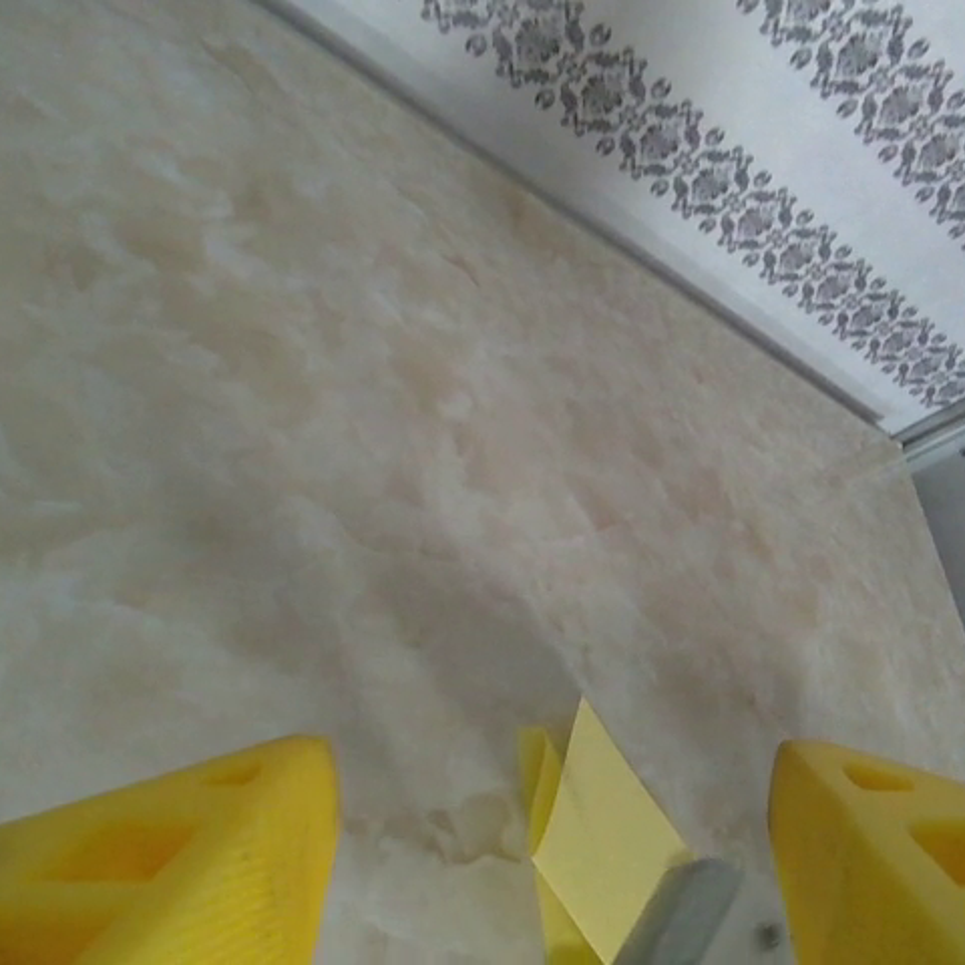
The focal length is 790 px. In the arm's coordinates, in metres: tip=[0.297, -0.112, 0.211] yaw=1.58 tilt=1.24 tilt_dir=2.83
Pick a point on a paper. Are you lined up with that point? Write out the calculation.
Paper: pixel (604, 843)
Spot straight below the gripper: (55, 950)
Error right in the image: about 0.205 m
Error up in the image: about 0.061 m
Image right, in the arm's axes = (cos(yaw), sin(yaw)) = (cos(1.58), sin(1.58)) = (-0.009, 1.000)
Image up, in the arm's axes = (-sin(yaw), cos(yaw)) = (-1.000, -0.009)
Move = error right * image right + error up * image up = 0.205 * (-0.009, 1.000) + 0.061 * (-1.000, -0.009) = (-0.063, 0.204) m
Target = tip + move = (0.297, -0.112) + (-0.063, 0.204) = (0.234, 0.092) m
Distance to move = sqrt((-0.063)^2 + 0.204^2) = 0.214 m
Lined up (within 0.02 m)? 0.214 >= 0.02, so no
